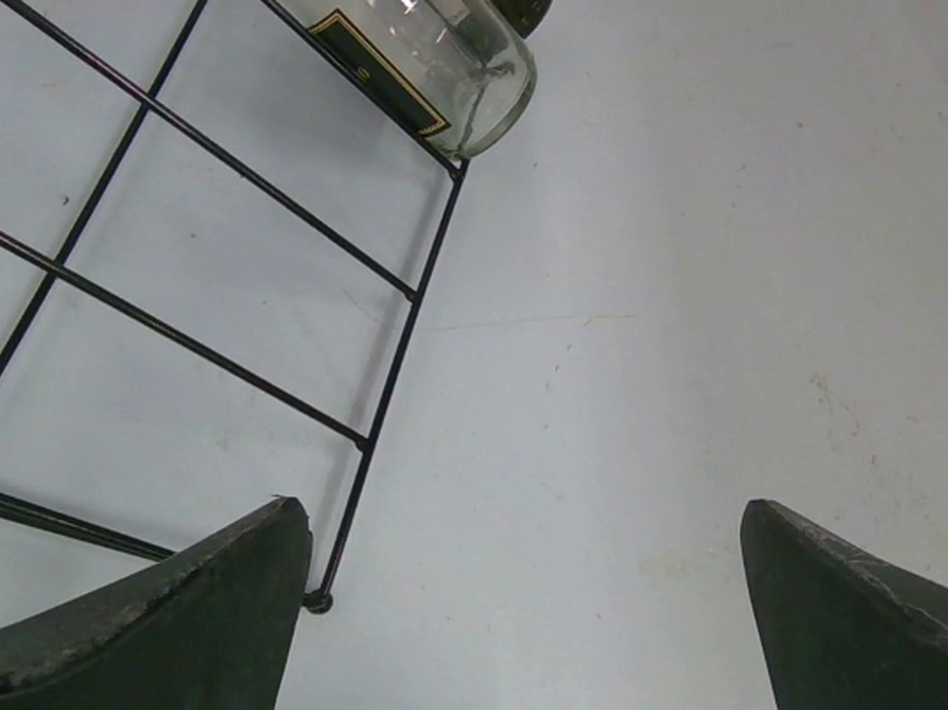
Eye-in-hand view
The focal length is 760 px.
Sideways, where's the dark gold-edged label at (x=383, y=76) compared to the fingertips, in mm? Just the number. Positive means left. +72
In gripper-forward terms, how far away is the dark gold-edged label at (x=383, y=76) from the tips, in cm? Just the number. 30.0
